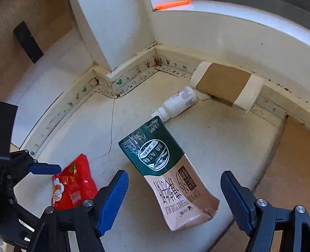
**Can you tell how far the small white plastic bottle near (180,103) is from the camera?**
0.182 m

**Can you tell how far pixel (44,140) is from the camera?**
0.254 m

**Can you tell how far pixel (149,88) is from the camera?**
0.233 m

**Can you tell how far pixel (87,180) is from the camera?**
0.163 m

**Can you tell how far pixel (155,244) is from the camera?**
0.121 m

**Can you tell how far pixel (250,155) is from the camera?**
0.140 m

